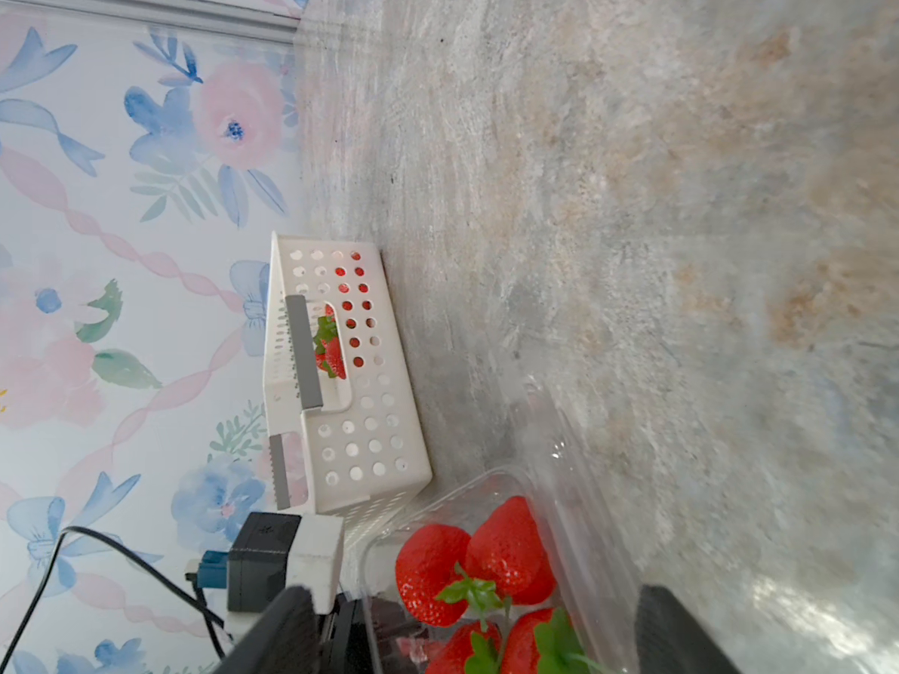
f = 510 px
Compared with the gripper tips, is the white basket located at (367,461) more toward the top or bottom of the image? Top
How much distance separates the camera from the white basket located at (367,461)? About 341 millimetres
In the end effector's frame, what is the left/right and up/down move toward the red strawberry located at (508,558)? Right 9 millimetres; down 93 millimetres
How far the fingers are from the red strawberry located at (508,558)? About 131 millimetres
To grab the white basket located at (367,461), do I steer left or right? Left
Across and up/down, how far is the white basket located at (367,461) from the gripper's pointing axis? Left 80 millimetres; down 141 millimetres
